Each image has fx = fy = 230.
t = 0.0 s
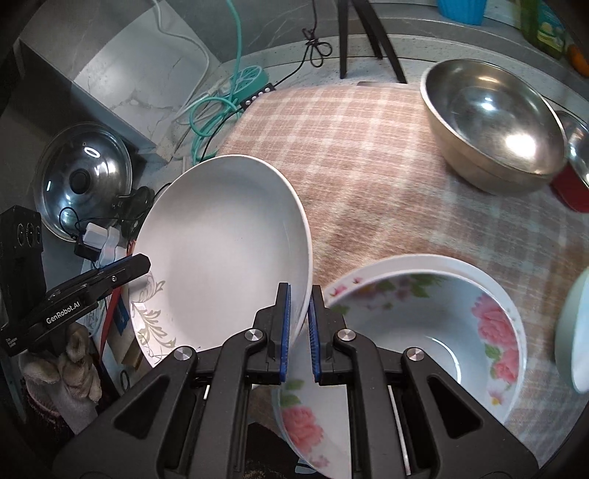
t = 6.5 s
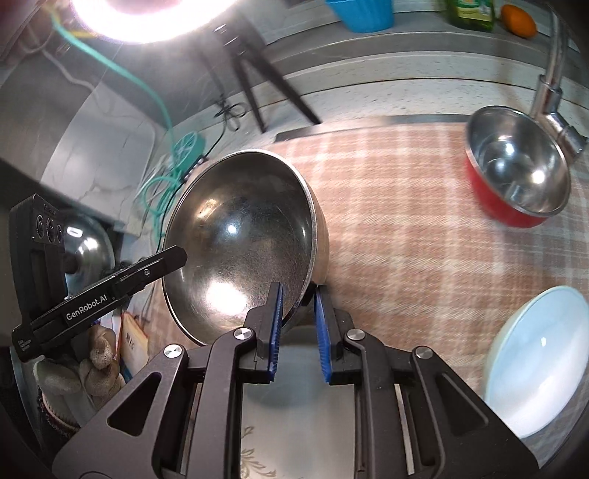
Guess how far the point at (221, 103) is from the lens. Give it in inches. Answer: 12
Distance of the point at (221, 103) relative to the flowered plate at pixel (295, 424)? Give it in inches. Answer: 17
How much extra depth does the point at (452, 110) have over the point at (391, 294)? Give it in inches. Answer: 2
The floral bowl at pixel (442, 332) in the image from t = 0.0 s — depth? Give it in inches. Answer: 5
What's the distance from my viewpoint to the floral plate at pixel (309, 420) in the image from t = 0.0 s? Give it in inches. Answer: 5
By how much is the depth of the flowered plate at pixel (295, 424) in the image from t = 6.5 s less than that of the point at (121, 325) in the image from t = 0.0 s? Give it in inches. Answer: 5
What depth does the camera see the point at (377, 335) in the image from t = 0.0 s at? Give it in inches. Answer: 6
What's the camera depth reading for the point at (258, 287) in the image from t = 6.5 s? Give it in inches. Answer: 6
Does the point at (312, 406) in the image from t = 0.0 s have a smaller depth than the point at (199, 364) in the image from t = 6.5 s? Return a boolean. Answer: False
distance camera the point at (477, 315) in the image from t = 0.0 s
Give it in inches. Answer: 4
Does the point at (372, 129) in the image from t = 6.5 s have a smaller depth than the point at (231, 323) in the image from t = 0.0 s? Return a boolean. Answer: False
